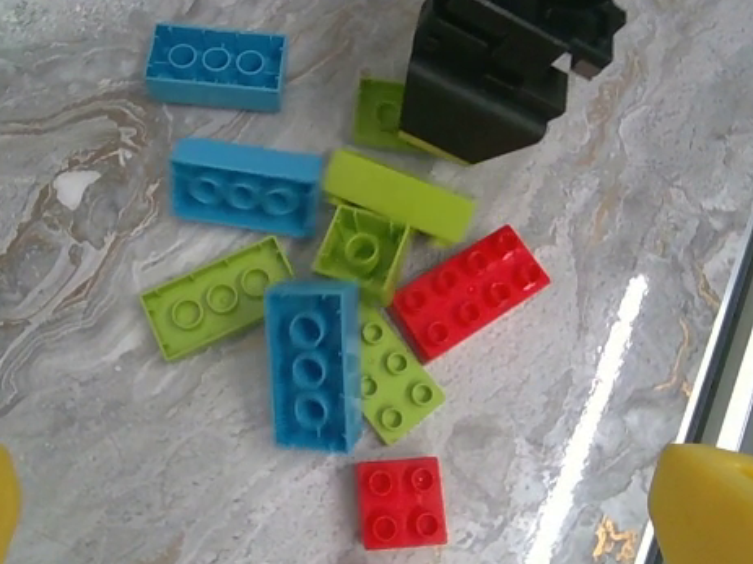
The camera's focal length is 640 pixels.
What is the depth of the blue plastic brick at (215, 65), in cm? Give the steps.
Real size ≈ 3.6 cm
Edge pixels: (212, 106), (219, 30)
Size in pixels = √((219 − 212)² + (106 − 30)²) = 76 px
Distance from the camera = focal length × real size / size in pixels = 640 × 3.6 / 76 = 30.3 cm
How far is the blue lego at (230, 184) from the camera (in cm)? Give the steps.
Real size ≈ 6.5 cm
Edge pixels: (171, 176), (319, 197)
Size in pixels = √((319 − 171)² + (197 − 176)²) = 149 px
Distance from the camera = focal length × real size / size in pixels = 640 × 6.5 / 149 = 27.9 cm
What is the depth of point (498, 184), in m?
0.307
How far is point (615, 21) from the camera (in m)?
0.223
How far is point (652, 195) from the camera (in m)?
0.308
